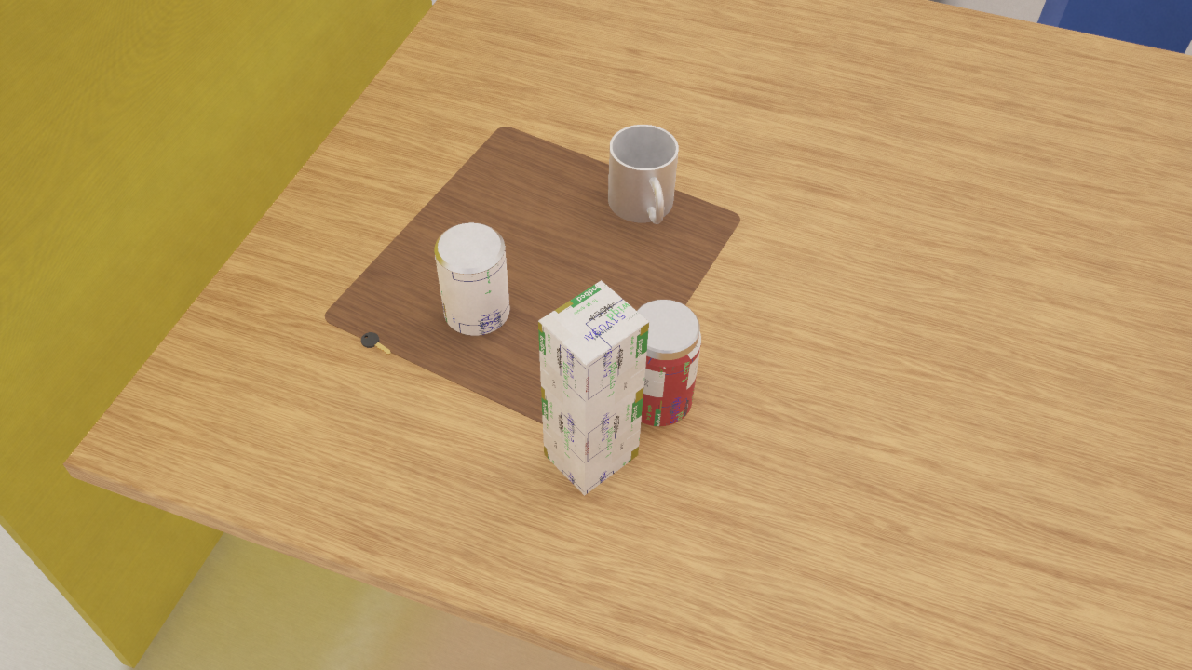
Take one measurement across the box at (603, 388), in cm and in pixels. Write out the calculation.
Actual size ≈ 9.3 cm
Opposite edges: (541, 388), (643, 388)
Size in the image = 643 - 541 = 102 px
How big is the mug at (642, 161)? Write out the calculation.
Actual size ≈ 11.8 cm
Opposite edges: (638, 222), (646, 125)
Size in the image = √((646 - 638)² + (222 - 125)²) = 97 px
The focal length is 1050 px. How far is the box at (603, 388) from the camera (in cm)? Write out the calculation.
Depth = focal length · actual size / size in the image = 1050 · 9.3 / 102 = 95.7 cm
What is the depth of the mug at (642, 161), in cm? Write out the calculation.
Depth = focal length · actual size / size in the image = 1050 · 11.8 / 97 = 127.7 cm
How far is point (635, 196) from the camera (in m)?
1.249
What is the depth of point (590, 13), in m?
1.556
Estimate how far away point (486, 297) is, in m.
1.117
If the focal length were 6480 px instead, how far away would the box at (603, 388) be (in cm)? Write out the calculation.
Depth = focal length · actual size / size in the image = 6480 · 9.3 / 102 = 590.8 cm
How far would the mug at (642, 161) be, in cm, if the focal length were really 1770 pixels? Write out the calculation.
Depth = focal length · actual size / size in the image = 1770 · 11.8 / 97 = 215.3 cm
